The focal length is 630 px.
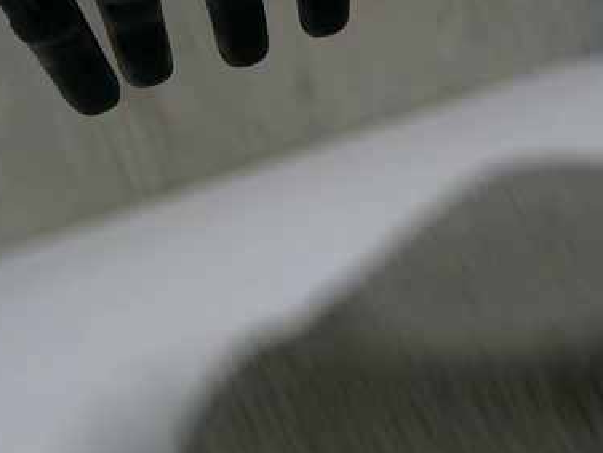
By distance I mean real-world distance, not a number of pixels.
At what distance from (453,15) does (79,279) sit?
0.554m

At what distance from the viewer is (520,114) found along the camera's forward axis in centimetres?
66.4

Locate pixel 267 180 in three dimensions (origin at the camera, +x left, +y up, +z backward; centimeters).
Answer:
(3.3, 4.6, -63.4)

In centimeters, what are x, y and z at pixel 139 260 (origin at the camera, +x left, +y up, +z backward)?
(12.4, -2.6, -49.1)

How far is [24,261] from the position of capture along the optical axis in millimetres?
574

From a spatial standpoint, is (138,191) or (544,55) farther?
(544,55)

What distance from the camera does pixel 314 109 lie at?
722 mm

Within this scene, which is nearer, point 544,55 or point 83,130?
point 83,130

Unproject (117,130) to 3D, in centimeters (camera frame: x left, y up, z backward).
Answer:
(18.1, 9.4, -63.6)

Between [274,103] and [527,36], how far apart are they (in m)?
0.381

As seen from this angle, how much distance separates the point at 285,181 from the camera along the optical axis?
610 mm

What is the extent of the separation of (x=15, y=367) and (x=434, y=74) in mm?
598

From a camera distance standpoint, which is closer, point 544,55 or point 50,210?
point 50,210

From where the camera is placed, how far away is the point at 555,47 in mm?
868

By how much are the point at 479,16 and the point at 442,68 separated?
0.085 metres

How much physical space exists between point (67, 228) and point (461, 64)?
51.0 cm

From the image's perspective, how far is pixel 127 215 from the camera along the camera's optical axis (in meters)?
0.643

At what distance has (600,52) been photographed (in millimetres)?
905

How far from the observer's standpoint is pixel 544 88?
754mm

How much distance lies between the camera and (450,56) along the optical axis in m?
0.791
